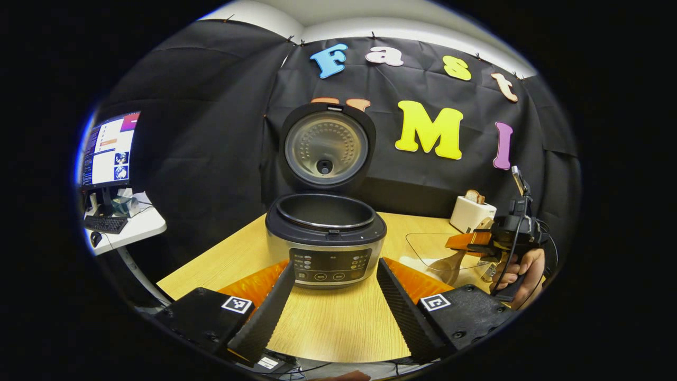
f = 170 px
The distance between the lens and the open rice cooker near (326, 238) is 21.0 centimeters.
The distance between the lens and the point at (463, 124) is 56.2 centimeters.
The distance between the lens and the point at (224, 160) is 67.2 centimeters.
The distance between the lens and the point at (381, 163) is 72.9 centimeters.
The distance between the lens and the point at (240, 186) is 76.9 centimeters.
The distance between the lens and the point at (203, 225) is 62.7 centimeters.
